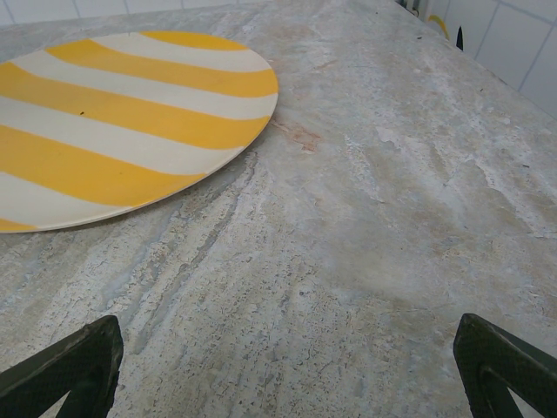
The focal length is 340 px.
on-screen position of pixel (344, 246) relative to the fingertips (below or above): Above.
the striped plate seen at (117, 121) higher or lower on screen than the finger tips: Higher.
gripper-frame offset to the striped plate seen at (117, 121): 12 centimeters left, then 2 centimeters up, then 17 centimeters forward.
